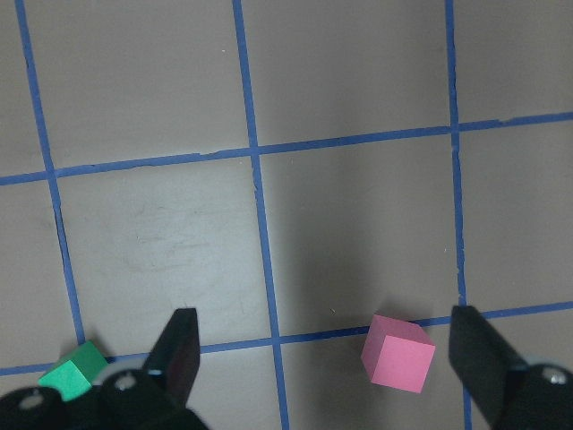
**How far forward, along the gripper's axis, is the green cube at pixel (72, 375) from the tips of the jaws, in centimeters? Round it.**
27 cm

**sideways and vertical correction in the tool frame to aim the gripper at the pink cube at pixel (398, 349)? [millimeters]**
right by 101 mm; down by 177 mm

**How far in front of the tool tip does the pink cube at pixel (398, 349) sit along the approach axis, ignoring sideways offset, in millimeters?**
286 mm

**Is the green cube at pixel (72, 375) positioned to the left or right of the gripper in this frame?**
left

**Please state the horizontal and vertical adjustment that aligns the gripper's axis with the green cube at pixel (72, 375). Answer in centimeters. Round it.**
left by 27 cm; down by 21 cm

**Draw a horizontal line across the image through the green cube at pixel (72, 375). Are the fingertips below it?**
no

